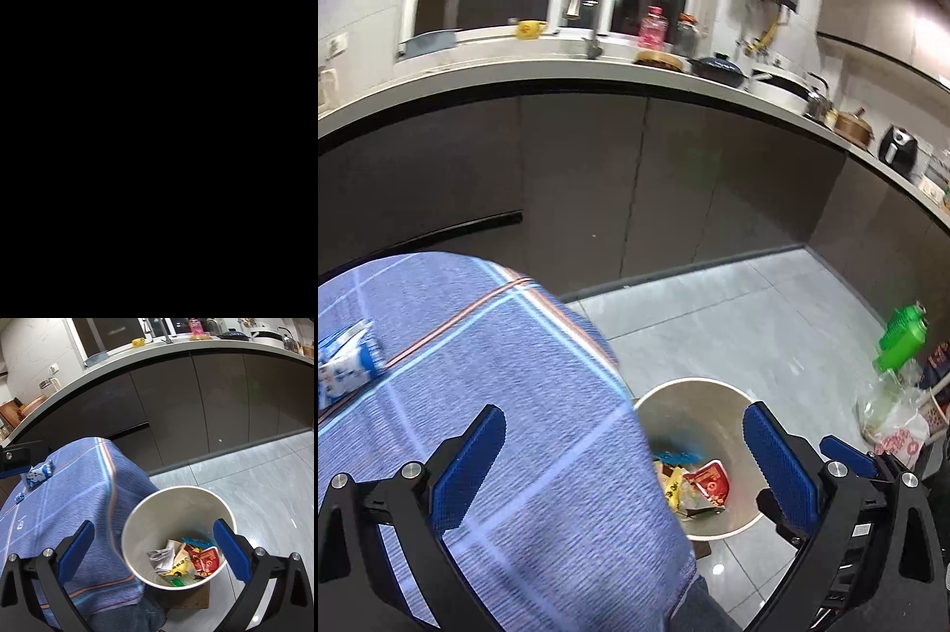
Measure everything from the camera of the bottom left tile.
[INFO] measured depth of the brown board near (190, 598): 30.0 centimeters
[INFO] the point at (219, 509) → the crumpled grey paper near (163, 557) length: 17.8 centimeters
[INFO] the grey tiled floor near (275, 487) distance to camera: 68.4 centimeters
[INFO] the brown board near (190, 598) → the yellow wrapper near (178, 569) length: 12.6 centimeters
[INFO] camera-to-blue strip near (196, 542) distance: 34.2 centimeters
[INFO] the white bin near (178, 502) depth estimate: 31.7 centimeters
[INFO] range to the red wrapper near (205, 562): 28.0 centimeters
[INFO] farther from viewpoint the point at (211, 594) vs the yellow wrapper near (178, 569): the point at (211, 594)
